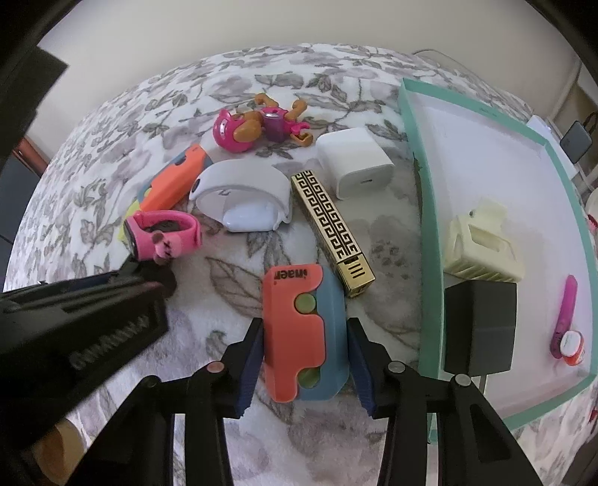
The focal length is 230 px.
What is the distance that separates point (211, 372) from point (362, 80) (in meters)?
0.298

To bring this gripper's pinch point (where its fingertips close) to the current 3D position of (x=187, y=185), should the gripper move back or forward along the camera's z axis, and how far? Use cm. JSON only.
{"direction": "forward", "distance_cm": 2.7}

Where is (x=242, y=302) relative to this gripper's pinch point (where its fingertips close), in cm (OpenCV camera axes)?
(-3.8, -1.3, 0.7)

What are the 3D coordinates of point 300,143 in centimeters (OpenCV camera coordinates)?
(-0.2, -9.9, 17.2)

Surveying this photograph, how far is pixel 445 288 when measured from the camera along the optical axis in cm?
12.0

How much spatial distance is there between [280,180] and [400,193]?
0.088 meters

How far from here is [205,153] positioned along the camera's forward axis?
155mm

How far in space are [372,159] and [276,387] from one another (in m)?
0.141

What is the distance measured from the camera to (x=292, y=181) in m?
0.138

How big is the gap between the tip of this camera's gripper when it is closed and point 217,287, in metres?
0.061

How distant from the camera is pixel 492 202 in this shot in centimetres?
10.5

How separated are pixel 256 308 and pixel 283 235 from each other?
1.94 inches

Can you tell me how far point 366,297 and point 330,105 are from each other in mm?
191

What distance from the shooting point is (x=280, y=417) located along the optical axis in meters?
0.111

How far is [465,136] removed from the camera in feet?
0.544

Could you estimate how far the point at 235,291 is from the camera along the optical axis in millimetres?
139

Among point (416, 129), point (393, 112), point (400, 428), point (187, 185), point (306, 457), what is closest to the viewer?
point (400, 428)

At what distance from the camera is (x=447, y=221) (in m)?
0.139

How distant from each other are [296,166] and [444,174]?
0.121 meters

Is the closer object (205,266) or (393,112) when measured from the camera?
(205,266)

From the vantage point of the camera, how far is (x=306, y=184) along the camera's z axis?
135mm

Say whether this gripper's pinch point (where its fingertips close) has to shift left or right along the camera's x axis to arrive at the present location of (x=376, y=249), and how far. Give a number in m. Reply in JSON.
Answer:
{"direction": "right", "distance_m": 0.045}

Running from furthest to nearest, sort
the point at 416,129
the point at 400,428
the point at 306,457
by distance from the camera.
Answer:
1. the point at 416,129
2. the point at 306,457
3. the point at 400,428

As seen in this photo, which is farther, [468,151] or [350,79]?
[350,79]

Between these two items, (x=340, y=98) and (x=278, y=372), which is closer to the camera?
(x=278, y=372)

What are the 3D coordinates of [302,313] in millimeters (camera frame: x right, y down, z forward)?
(0, 24, 111)

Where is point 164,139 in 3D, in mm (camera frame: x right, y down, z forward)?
(-160, -143, 201)
